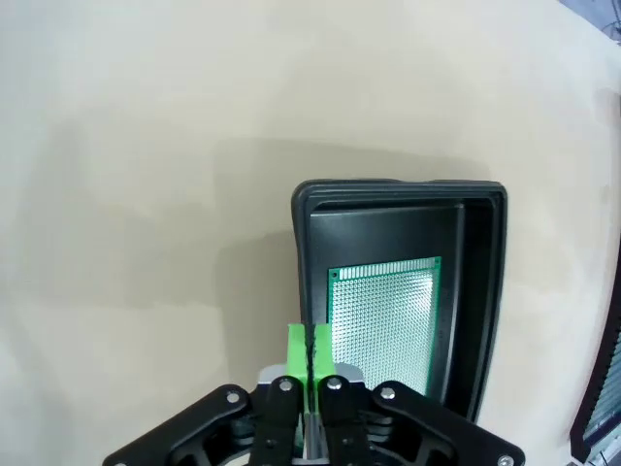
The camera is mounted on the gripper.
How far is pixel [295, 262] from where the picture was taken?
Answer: 19.0 cm
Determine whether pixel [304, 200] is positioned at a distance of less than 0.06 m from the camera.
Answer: no
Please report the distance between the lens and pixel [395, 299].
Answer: 18.7 cm
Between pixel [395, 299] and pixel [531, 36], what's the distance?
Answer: 24.2 cm
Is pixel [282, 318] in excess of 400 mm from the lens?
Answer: no
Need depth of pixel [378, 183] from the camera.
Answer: 14.1 cm
